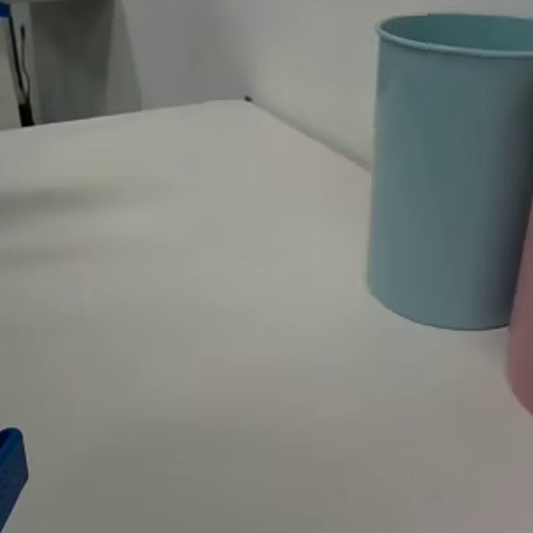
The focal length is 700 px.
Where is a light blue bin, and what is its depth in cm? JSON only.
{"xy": [458, 125], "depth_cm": 47.7}
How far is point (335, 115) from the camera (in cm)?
93.2
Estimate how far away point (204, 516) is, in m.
0.390
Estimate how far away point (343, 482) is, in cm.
41.2
